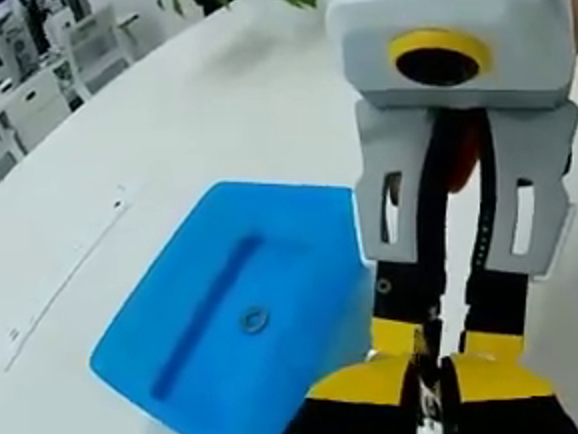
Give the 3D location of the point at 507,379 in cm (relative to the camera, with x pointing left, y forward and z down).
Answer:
(-4.7, 8.3, 3.9)

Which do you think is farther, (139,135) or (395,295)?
(139,135)

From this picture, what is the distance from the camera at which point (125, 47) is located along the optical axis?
2.68 metres

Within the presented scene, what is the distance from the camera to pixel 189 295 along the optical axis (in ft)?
0.97

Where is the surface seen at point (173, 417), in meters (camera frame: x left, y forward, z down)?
(0.063, 0.186, 0.096)

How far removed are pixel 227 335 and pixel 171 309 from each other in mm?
43

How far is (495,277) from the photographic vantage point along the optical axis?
5.12 inches

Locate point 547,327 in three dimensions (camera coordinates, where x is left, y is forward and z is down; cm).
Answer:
(-13.2, 19.0, 6.4)

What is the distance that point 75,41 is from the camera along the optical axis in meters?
2.41

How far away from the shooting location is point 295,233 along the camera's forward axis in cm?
30.6

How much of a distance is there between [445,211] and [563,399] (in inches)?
4.54

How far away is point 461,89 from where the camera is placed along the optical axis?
0.12 m

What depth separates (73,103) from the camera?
103.23 inches

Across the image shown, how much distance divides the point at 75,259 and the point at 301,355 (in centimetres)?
32.9

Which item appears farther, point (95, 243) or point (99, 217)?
point (99, 217)

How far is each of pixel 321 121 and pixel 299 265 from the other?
202 millimetres

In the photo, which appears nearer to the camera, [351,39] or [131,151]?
[351,39]

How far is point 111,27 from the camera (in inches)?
101.16

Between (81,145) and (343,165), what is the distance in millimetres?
585

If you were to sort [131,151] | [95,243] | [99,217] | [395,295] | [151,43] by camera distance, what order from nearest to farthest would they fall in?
[395,295] → [95,243] → [99,217] → [131,151] → [151,43]

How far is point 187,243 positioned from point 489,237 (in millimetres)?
215

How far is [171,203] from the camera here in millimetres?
435

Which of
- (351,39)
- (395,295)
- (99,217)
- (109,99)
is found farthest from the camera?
(109,99)
